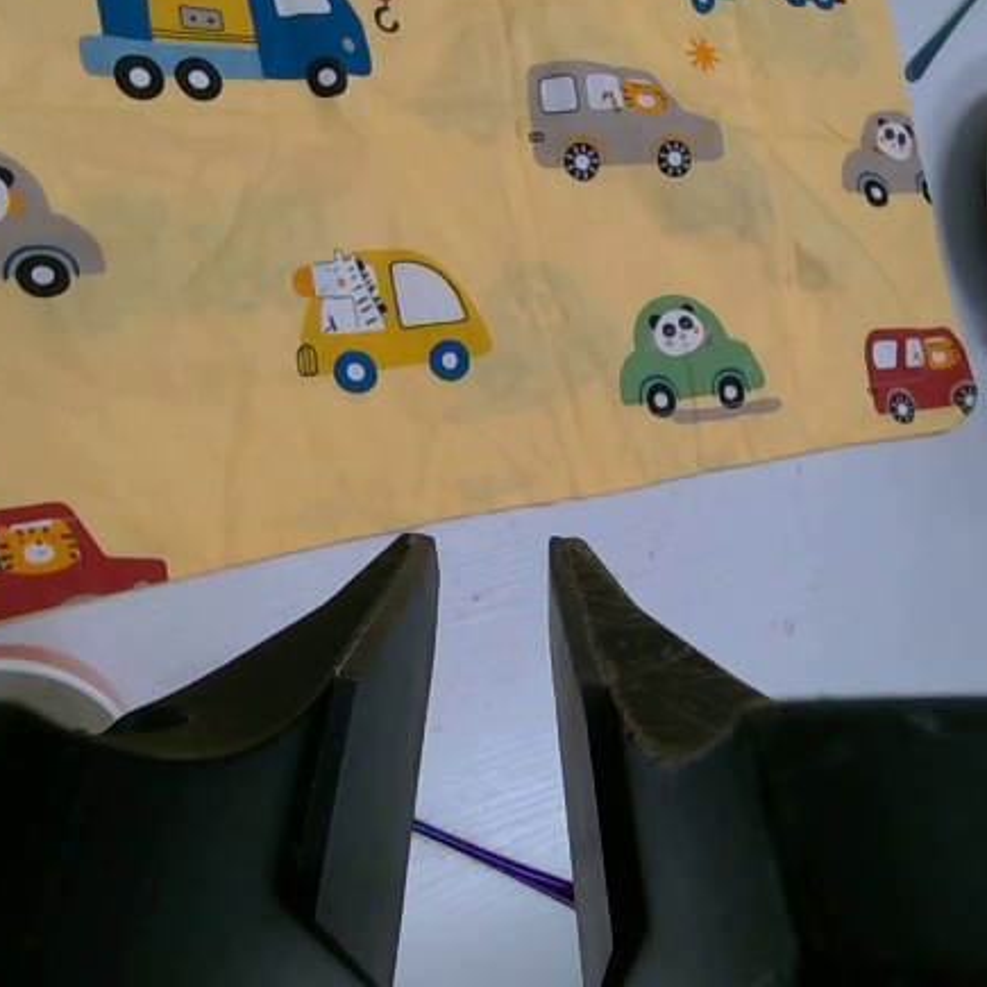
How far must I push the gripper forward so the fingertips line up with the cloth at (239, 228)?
22 centimetres forward.

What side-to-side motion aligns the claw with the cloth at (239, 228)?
11 centimetres left or so.

